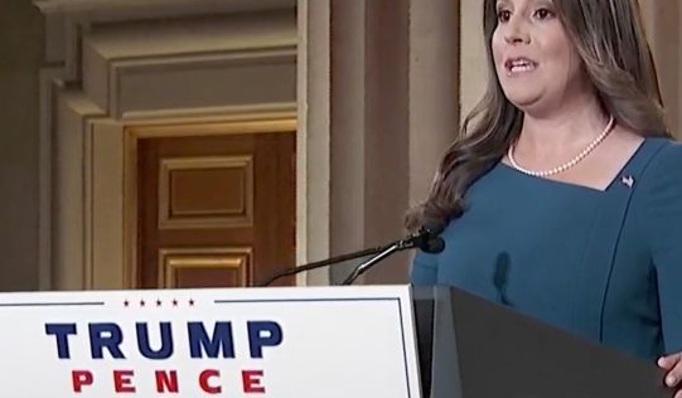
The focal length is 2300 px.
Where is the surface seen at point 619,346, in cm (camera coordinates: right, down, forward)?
(33, 17, 268)

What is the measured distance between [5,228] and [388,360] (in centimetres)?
857

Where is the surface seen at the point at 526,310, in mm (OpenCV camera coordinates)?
(217, 131, 2693)

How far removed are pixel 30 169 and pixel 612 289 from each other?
8.04m

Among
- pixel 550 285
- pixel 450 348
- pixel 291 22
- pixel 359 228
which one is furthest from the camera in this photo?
pixel 291 22

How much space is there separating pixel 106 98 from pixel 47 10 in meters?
0.49

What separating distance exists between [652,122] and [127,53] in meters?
7.71

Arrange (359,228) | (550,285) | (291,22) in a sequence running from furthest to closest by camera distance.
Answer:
(291,22) > (359,228) > (550,285)

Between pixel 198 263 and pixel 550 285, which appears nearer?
pixel 550 285

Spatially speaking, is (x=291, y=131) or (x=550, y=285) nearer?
(x=550, y=285)

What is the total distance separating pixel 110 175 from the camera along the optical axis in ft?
34.9

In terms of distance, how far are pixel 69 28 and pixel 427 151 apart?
4.17 m

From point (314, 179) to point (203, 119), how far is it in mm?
3536

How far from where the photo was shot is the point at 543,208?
8.93ft

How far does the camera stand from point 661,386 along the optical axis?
8.12 ft

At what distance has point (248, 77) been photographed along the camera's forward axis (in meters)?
10.0

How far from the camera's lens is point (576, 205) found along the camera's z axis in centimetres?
270

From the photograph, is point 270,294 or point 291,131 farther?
point 291,131

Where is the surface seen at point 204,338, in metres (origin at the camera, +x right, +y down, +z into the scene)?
(-0.13, 0.14, 2.26)

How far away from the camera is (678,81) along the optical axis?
257 inches

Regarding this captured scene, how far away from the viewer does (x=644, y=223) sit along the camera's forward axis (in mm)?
2671

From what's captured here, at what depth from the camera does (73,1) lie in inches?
407

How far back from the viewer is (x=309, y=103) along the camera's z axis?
6.82 metres
